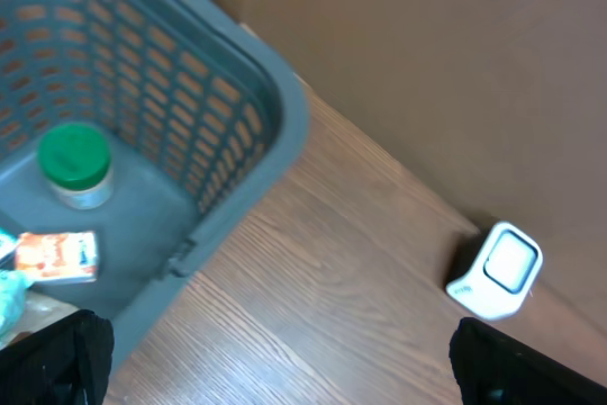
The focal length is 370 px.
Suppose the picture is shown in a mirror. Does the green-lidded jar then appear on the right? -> Yes.
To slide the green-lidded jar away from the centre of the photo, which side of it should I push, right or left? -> Right.
